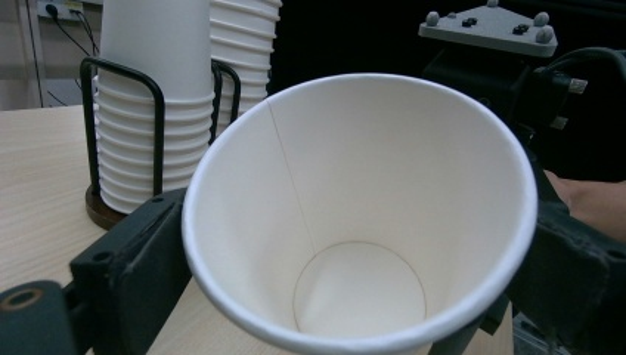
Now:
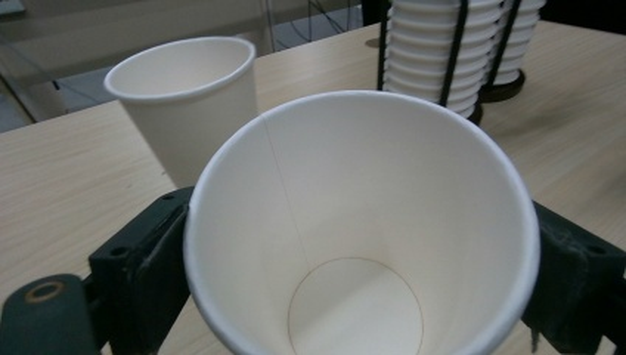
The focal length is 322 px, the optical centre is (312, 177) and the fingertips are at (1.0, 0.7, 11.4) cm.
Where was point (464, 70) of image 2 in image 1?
[178, 161]
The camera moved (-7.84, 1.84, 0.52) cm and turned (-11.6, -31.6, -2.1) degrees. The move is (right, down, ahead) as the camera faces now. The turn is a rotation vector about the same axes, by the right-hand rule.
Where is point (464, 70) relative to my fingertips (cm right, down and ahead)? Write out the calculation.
Match in image 1: (178, 161)
Lens distortion: small
Corrected for the turn = (178, 161) rotated by (11.6, 31.6, 2.1) degrees = (364, 94)
Disparity in x = 364 - 464 = -100 px
Pixels from centre = 364 - 312 = 52 px
Depth = (focal length · move right - pixels from centre · move ahead) / disparity = (322 · (-7.84) - 52 · 0.52) / (-100) = (-2524.48 - 27.04) / (-100) = -2551.52 / (-100) = 25.5 cm
Right of the camera = (x - centre x) · depth / focal length = (464 - 312) · 25.5 / 322 = 12.0 cm
Down from the camera = (y - centre y) · depth / focal length = (70 - 177) · 25.5 / 322 = -8.5 cm
From the fingertips = (right, down, depth) - fingertips = (12.0, -8.5, 25.5) - (1.0, 0.7, 11.4) = (11.0, -9.2, 14.1) cm
Would closing now pinch that exact spot? no
